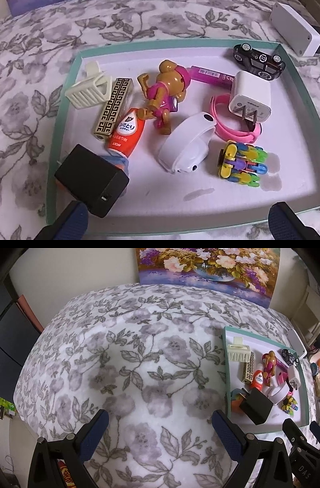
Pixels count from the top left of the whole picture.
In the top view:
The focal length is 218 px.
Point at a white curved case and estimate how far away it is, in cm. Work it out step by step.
Position in the image: (187, 143)
Endpoints: (167, 171), (211, 115)
Apparent span = sqrt((211 - 167)**2 + (171 - 115)**2) = 71 px
Actual span ~ 6.5 cm
Depth = focal length * actual span / apparent span = 218 * 6.5 / 71 = 20.0 cm
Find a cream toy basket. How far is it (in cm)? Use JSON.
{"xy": [89, 89], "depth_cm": 22.3}
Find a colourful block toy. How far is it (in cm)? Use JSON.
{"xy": [242, 167], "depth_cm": 18.2}
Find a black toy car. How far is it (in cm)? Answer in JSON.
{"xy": [259, 60], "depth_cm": 25.6}
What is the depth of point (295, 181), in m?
0.21
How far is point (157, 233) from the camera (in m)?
0.17
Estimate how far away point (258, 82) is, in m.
0.21
